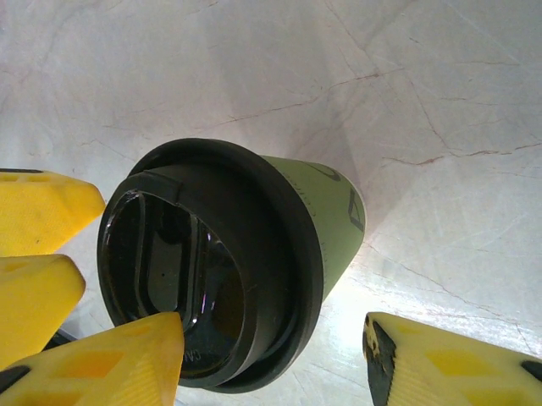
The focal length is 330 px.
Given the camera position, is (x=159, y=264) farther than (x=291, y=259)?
Yes

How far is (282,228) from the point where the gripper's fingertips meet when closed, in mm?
29

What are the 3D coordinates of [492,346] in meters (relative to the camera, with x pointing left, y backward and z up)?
(-0.048, -0.070, -0.030)

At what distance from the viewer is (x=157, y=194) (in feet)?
0.31

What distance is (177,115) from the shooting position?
0.26 meters

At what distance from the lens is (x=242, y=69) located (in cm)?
22.1

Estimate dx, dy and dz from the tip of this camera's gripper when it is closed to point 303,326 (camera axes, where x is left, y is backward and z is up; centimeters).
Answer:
(-1.0, -0.8, -0.2)

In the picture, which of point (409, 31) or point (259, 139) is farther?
point (259, 139)

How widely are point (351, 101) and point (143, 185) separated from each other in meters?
0.13

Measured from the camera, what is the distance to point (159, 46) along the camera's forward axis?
0.847ft

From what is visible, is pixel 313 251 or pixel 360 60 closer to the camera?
pixel 313 251

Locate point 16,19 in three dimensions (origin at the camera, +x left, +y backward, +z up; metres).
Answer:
(0.275, -0.363, 0.203)

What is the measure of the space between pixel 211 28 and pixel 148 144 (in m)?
0.11

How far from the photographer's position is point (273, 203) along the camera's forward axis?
0.321ft

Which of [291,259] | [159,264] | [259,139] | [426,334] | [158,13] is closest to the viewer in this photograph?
[426,334]

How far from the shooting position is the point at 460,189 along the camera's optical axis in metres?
0.17

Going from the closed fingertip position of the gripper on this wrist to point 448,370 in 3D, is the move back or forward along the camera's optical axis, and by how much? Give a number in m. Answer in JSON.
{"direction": "back", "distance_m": 0.024}

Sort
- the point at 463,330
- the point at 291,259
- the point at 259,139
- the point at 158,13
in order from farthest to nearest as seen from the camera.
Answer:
the point at 158,13 > the point at 259,139 > the point at 463,330 > the point at 291,259

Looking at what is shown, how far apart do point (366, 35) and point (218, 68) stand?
0.338 feet

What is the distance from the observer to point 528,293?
0.512ft

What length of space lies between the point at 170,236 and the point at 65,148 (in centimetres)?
30.4

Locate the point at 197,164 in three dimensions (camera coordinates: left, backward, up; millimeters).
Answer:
(22, -107, 13)

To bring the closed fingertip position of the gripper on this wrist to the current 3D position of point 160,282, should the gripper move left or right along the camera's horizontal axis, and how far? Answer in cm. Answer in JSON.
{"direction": "left", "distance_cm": 4.0}

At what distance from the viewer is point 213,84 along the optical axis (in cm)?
23.6

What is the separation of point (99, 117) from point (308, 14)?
0.22 m

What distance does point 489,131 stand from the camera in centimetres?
15.5
